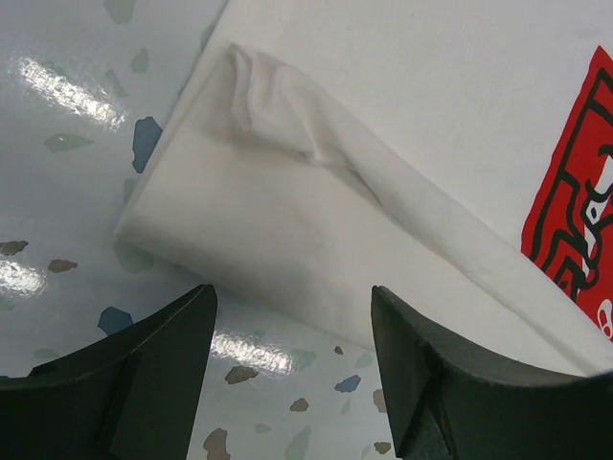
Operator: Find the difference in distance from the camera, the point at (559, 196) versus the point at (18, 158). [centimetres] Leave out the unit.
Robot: 13.2
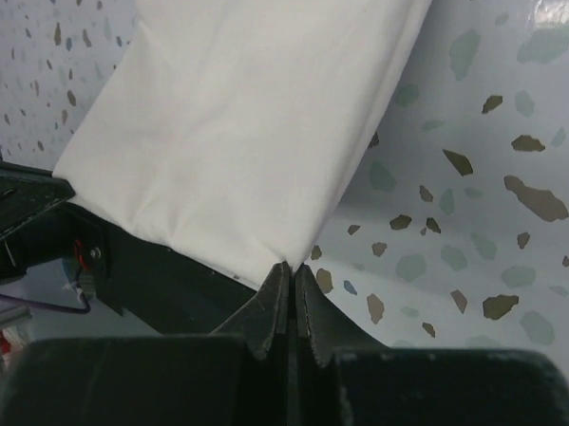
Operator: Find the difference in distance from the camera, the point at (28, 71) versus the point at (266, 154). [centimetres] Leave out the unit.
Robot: 26.0
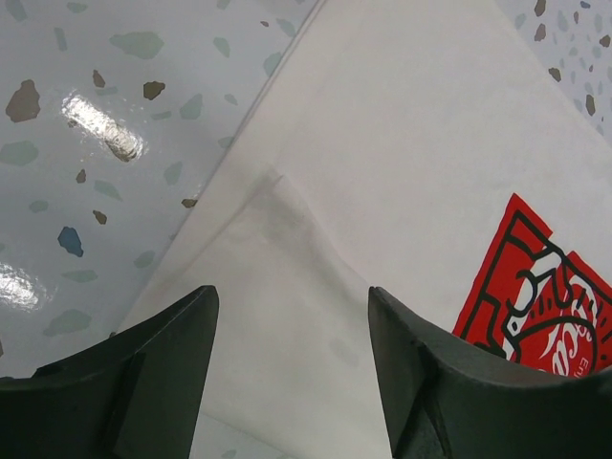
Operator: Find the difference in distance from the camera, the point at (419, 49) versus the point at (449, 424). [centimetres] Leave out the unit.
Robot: 20.9
